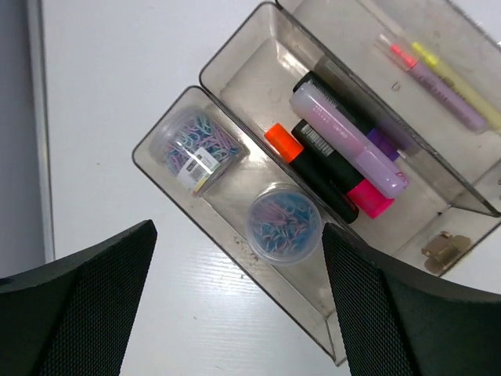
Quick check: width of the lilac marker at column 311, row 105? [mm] 22 mm
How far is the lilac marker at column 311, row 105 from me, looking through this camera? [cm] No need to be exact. 25 cm
